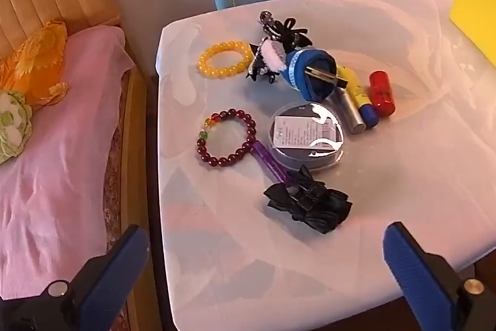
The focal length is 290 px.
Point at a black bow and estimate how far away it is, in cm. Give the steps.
Location: (314, 204)
Opposite edges: (294, 220), (321, 181)
Apparent size = √((321 - 294)² + (220 - 181)²) = 47 px
Physical size ≈ 4.1 cm
Depth = focal length · physical size / apparent size = 290 · 4.1 / 47 = 25.3 cm
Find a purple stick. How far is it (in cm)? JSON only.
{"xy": [258, 151], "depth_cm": 29.4}
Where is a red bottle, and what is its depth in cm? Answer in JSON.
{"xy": [380, 93], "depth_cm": 30.1}
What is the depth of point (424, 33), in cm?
38.2
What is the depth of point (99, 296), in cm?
7.3
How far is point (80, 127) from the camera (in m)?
0.648
